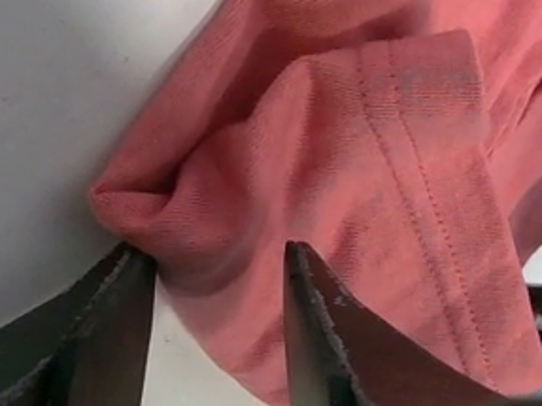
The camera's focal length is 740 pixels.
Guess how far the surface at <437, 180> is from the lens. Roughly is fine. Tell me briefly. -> The surface at <437, 180> is at a depth of 0.16 meters.
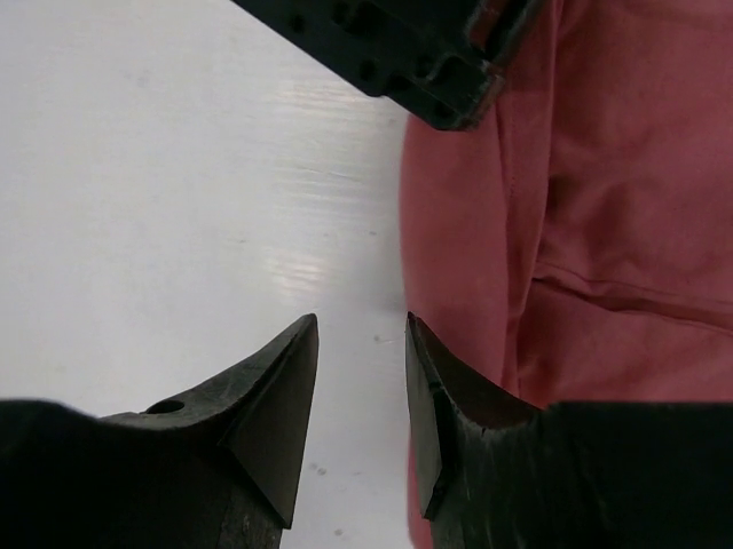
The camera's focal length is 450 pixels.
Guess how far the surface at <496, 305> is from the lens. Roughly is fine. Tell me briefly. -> The surface at <496, 305> is at a depth of 0.18 meters.
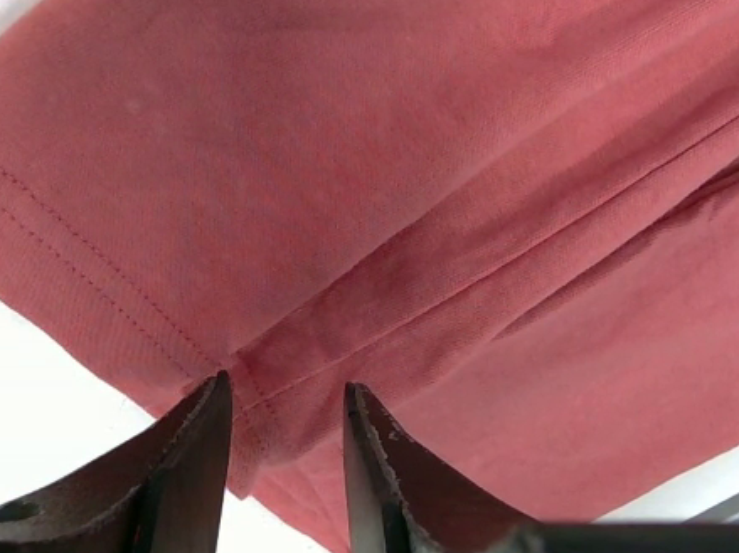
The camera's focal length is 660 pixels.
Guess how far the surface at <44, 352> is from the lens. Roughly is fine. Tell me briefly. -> The surface at <44, 352> is at a depth of 0.16 meters.
